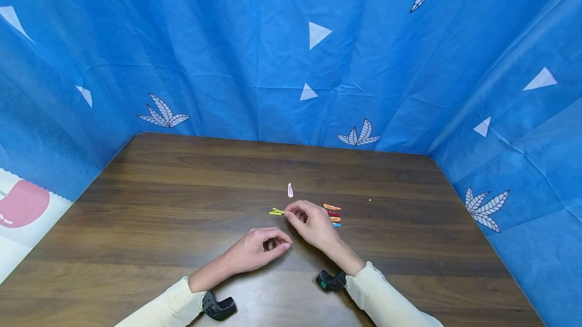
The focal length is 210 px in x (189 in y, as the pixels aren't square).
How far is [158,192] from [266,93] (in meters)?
0.39

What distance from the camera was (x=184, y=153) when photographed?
62.2 cm

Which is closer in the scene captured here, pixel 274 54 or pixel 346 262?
pixel 346 262

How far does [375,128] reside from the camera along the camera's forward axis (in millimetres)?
651

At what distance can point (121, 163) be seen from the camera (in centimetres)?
57.3

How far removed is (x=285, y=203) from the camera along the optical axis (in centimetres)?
54.2

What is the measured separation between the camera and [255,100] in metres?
0.55

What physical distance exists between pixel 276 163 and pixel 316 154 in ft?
0.47

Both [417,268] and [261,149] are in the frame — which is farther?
[261,149]

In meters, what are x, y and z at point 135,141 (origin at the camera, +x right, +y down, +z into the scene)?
(-0.477, -0.075, 0.637)

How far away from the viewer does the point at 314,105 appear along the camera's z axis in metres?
0.59

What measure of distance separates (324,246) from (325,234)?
0.082 ft

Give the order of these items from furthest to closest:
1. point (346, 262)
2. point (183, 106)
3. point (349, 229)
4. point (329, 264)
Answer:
point (183, 106) → point (349, 229) → point (329, 264) → point (346, 262)

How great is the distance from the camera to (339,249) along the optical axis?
0.40 metres

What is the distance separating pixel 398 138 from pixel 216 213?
0.60 meters

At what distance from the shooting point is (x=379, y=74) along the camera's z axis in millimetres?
510

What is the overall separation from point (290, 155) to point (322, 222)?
0.988ft

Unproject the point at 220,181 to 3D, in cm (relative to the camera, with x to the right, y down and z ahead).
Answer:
(-19.1, 5.3, 56.5)

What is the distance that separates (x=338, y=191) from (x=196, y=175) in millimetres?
390

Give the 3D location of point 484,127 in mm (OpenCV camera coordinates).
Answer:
(520, -107, 564)

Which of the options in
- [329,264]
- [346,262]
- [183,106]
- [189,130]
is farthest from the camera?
[189,130]

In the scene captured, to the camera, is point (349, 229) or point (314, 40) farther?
point (349, 229)

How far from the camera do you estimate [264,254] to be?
0.39 meters
